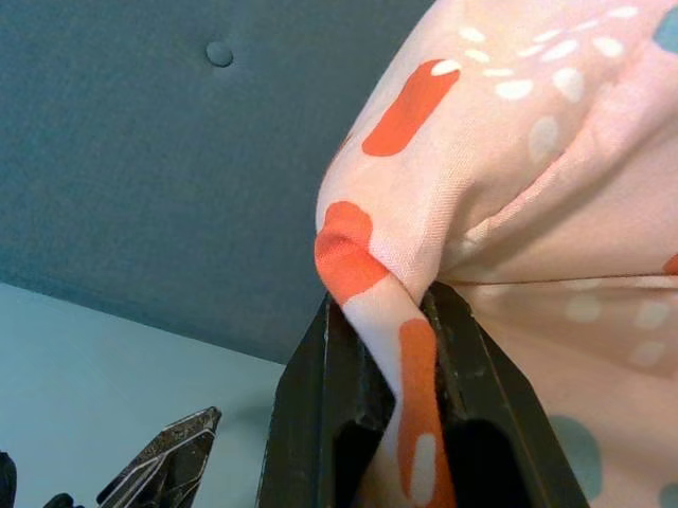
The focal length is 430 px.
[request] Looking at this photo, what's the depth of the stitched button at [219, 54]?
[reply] 0.365 meters
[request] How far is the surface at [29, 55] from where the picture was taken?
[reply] 0.291 meters
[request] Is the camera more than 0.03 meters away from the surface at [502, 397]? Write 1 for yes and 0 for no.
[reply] 1
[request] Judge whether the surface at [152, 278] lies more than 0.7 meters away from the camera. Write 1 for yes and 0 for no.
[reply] 0
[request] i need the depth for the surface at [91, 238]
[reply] 0.302 meters
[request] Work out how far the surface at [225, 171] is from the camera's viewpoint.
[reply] 0.357 meters
